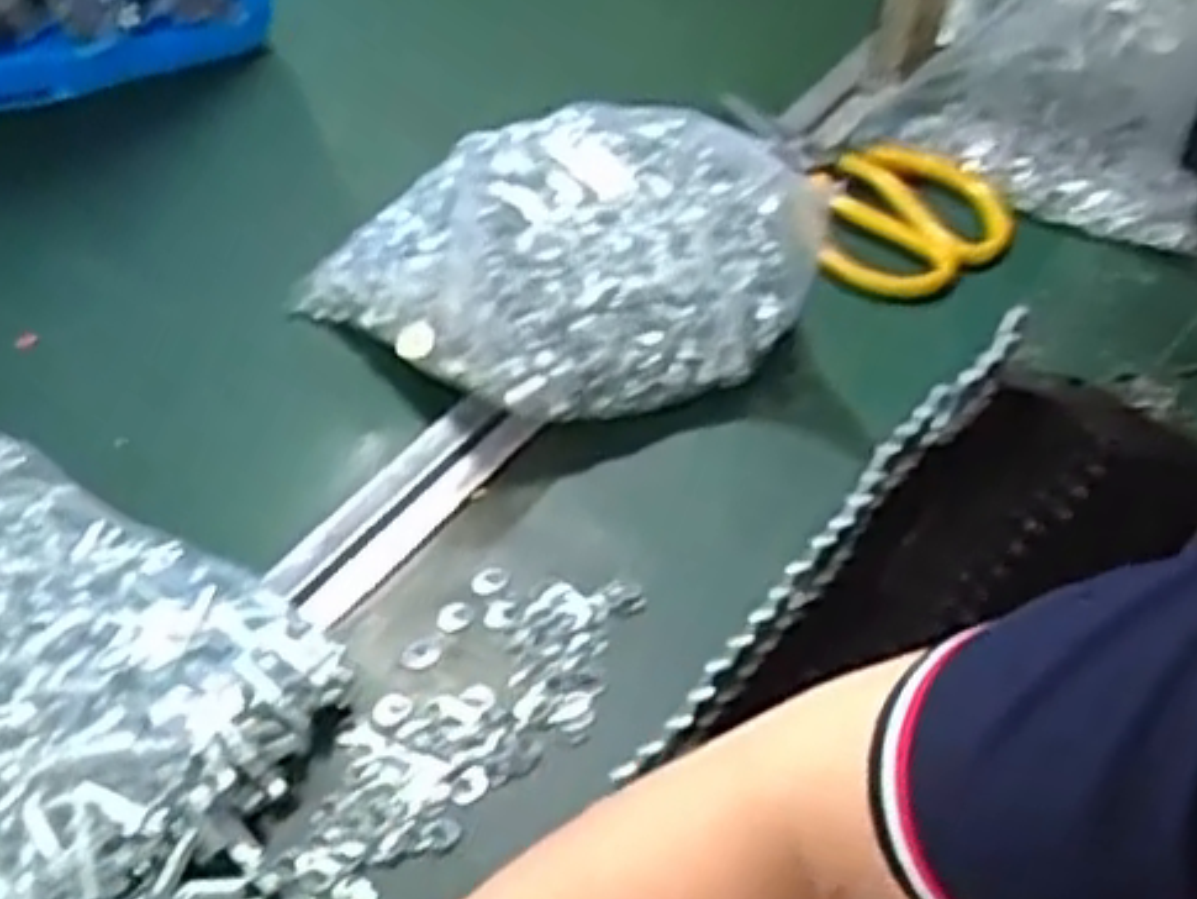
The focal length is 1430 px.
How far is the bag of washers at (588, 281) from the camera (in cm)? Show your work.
Opposite edges: (302, 281), (812, 281)
Physical span ≈ 24.9 cm
Apparent span = 812 - 302 = 510 px
Distance from the camera = focal length * physical span / apparent span = 1430 * 24.9 / 510 = 69.8 cm
